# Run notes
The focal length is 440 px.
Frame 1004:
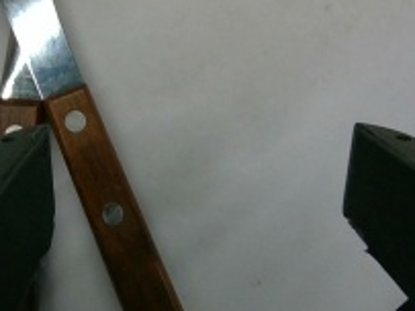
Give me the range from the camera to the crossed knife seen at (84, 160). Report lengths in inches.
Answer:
4.7
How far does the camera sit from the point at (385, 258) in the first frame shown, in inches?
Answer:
3.7
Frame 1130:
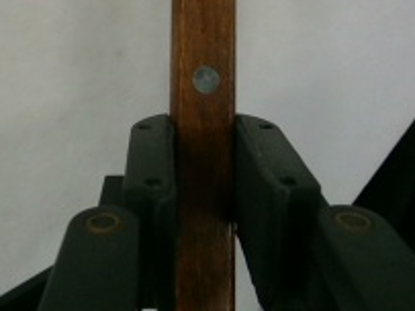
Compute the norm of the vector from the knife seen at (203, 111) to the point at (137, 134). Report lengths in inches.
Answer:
0.5
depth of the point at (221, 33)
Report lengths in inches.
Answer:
3.3
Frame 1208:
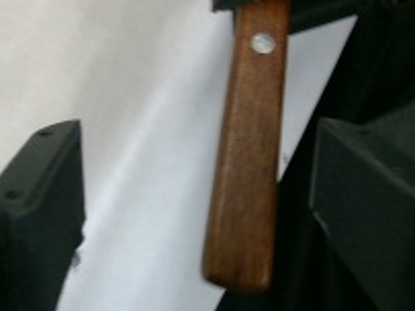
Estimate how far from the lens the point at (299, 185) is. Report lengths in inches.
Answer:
10.0
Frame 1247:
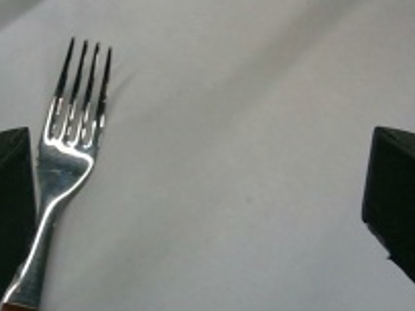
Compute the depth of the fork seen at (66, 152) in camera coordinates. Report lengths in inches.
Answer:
7.1
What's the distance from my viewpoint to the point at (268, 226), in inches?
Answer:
7.6
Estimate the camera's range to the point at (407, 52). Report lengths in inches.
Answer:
9.5
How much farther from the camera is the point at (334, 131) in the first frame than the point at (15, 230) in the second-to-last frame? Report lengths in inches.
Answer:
3.1
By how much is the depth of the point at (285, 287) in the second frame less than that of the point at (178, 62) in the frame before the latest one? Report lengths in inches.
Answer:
4.2
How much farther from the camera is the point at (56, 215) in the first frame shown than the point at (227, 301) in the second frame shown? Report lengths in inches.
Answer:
1.3
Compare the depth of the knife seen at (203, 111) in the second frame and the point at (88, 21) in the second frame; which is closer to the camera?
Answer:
knife seen at (203, 111) in the second frame
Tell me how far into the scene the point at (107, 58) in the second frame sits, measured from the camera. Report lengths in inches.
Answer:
5.0
